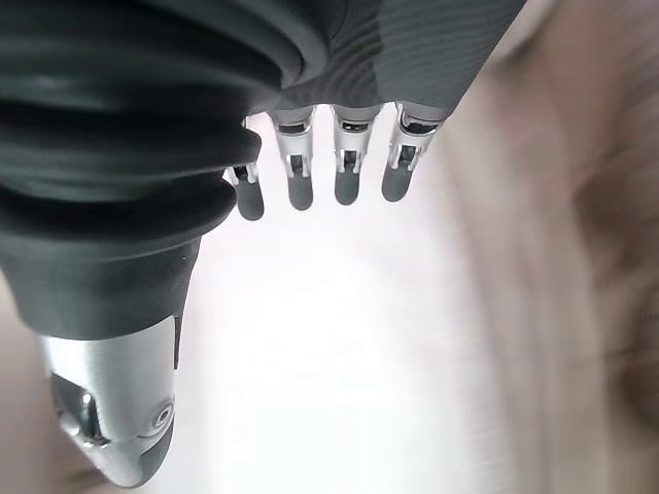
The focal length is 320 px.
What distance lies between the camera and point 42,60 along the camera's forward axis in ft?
0.137

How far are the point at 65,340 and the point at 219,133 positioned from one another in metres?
0.055

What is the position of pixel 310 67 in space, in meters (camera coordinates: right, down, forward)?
(-0.001, -0.045, 0.074)

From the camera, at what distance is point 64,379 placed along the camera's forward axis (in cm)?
7.5

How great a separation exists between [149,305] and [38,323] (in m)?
0.022

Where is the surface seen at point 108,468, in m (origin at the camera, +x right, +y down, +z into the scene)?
(-0.058, 0.058, 0.091)

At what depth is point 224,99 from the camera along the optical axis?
0.199 ft

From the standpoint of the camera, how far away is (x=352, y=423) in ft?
1.253

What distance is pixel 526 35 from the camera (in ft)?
1.388

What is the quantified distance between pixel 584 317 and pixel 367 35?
0.461 m

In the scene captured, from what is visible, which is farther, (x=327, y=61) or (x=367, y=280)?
(x=367, y=280)

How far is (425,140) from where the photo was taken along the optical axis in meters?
0.136

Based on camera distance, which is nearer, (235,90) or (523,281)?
(235,90)

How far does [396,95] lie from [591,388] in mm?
468

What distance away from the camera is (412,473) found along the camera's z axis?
349 millimetres

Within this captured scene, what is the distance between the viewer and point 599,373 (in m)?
0.383

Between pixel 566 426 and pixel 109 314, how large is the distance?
0.516 m

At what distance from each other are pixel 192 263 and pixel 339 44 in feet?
0.206

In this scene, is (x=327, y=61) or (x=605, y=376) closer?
(x=327, y=61)

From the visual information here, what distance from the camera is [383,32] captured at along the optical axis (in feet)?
0.238

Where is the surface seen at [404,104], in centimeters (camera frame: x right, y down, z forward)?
(3.1, -5.4, 11.0)
